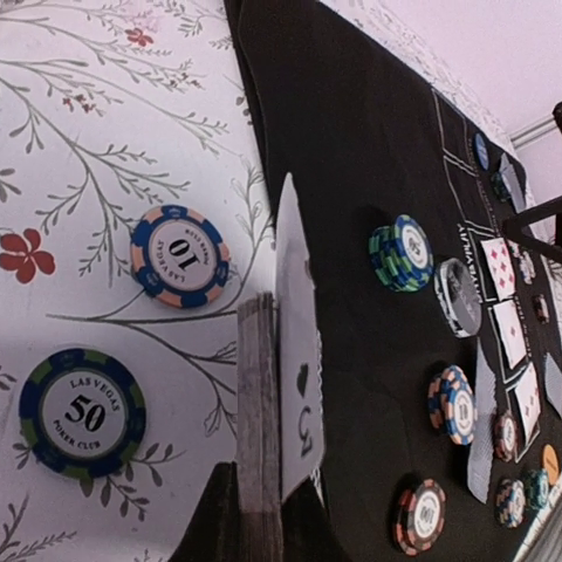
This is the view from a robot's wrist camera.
Up or down in the image to point at the flowery table cover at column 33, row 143? -> Up
Teleop check — nudging the hand 11 centimeters forward, would it still be short of the flowery table cover? Answer yes or no. -> No
How close are the fingertips to the playing card at column 497, row 252, distance-wise? (in cm) -> 38.4 centimeters
what sideways move puts the gripper in line with the flowery table cover? (in cm) -> Left by 8.1 centimeters
